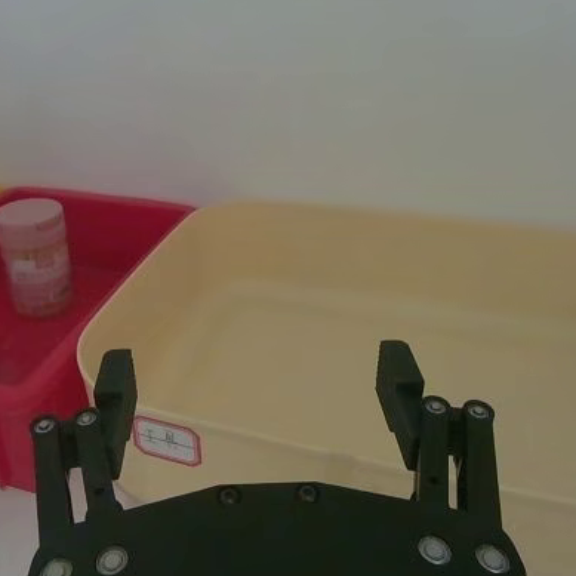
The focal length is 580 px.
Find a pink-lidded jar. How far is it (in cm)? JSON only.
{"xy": [28, 224], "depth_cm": 41.2}
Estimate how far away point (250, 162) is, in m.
0.465
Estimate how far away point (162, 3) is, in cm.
43.0
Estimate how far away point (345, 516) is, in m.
0.108
